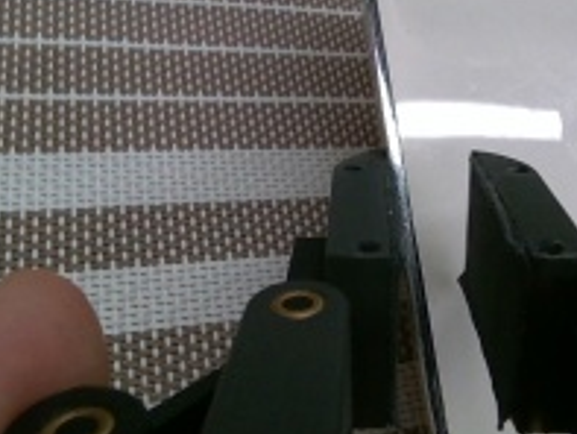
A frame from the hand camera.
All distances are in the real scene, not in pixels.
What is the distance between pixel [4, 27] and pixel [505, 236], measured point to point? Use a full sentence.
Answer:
In the real scene, pixel [4, 27] and pixel [505, 236] are separated by 4.1 in, point to point.
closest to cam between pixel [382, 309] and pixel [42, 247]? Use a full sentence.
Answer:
Of pixel [382, 309] and pixel [42, 247], the shallower in depth is pixel [382, 309].
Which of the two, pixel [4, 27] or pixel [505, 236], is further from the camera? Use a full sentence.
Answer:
Checking pixel [4, 27] against pixel [505, 236], the farther from the camera turns out to be pixel [4, 27].
